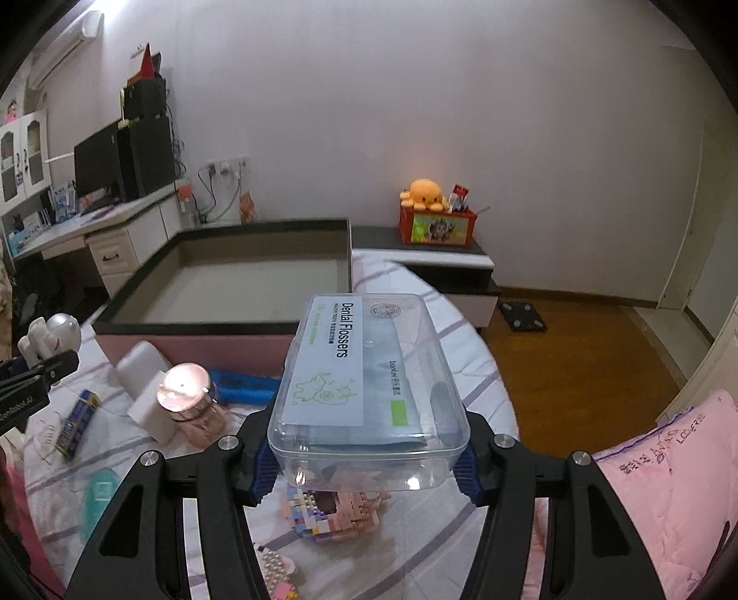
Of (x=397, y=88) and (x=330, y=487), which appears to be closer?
(x=330, y=487)

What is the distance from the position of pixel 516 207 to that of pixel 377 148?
0.799 m

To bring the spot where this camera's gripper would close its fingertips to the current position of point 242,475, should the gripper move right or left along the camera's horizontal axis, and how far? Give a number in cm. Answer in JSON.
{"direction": "left", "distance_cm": 3.4}

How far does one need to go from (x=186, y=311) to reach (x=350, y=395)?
30.1 cm

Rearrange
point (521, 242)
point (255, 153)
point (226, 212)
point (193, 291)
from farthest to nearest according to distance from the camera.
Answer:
point (521, 242)
point (226, 212)
point (255, 153)
point (193, 291)

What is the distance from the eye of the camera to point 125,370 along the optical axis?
171 millimetres

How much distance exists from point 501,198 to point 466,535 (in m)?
1.518

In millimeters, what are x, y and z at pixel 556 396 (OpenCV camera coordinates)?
(869, 359, 1031)

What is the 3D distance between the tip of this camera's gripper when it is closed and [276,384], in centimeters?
11.4

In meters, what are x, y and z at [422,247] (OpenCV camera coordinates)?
(0.254, -0.300, 1.192)

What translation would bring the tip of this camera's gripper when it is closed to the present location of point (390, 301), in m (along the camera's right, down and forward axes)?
(0.012, -0.044, 0.005)

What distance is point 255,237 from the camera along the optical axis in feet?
1.288

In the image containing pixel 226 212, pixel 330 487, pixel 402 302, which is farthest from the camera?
pixel 226 212

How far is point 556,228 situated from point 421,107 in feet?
3.394

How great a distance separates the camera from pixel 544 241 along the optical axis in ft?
4.624

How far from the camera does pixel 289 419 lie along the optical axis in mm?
78

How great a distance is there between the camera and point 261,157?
3.731ft

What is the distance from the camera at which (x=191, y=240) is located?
0.379 metres

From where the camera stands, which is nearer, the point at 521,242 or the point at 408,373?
the point at 408,373

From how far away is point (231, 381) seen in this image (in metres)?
0.214

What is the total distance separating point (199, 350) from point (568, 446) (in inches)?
49.20

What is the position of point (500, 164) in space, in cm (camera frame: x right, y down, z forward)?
(68.5, -76.4, 116.0)

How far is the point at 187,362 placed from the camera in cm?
21.8

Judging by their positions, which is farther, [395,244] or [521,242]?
[521,242]

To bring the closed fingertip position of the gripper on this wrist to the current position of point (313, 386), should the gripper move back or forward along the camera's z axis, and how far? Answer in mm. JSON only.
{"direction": "back", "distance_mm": 40}

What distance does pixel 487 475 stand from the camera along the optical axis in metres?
0.065

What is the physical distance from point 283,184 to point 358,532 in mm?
1388
